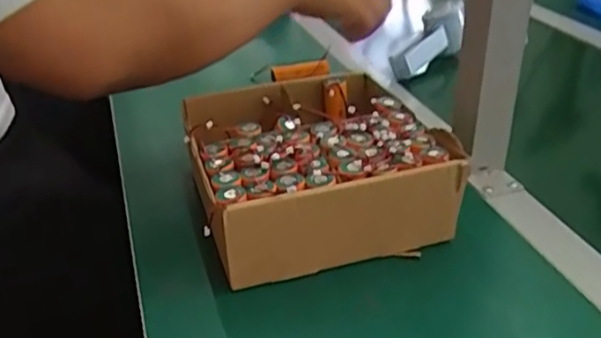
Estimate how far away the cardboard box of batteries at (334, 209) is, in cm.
52.5
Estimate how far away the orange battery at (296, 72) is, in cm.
73.1
